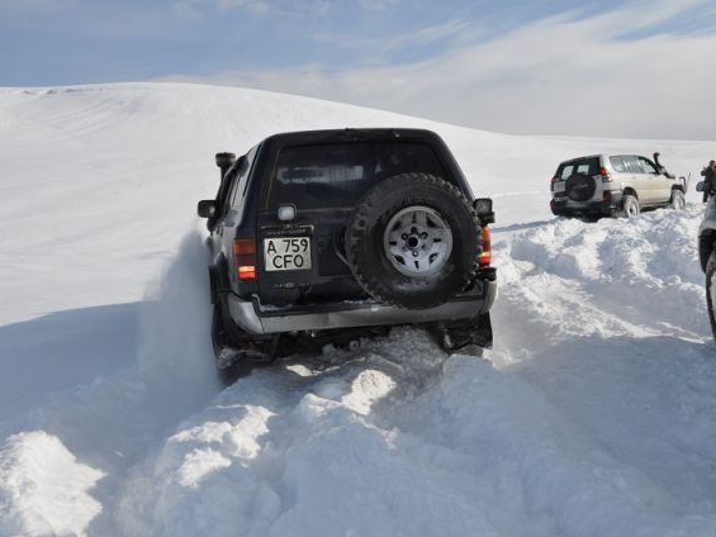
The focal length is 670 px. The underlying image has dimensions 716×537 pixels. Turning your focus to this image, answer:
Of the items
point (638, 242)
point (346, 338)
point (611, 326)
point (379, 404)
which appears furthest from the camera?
point (638, 242)

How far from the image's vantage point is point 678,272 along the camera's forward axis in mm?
7775

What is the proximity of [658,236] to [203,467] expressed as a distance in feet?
27.2

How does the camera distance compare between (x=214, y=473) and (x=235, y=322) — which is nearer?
(x=214, y=473)

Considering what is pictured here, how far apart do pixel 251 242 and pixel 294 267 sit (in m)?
0.30

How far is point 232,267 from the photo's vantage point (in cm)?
423

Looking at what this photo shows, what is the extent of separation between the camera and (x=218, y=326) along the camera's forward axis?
4551 millimetres

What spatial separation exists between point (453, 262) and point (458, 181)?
2.66ft

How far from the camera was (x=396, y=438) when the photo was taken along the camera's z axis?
315 cm

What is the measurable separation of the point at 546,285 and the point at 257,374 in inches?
172

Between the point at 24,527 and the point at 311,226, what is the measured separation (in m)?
2.15

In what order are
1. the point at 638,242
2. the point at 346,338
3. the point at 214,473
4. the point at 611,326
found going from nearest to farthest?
the point at 214,473 < the point at 346,338 < the point at 611,326 < the point at 638,242

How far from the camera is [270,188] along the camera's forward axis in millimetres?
4164

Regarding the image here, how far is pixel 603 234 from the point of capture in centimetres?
1051

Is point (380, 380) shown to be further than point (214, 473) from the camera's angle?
Yes

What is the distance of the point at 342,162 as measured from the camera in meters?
4.32

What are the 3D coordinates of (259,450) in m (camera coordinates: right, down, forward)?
(-0.47, 0.86, 3.18)

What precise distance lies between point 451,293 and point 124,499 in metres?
2.00

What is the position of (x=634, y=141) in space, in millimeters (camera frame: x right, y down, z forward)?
(24869, -11471, 59864)

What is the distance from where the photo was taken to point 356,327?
4.41 meters

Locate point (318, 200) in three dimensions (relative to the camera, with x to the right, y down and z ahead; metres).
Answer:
(-0.24, -0.42, 4.17)

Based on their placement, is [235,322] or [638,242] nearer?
[235,322]

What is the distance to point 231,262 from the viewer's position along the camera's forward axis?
4.27 m
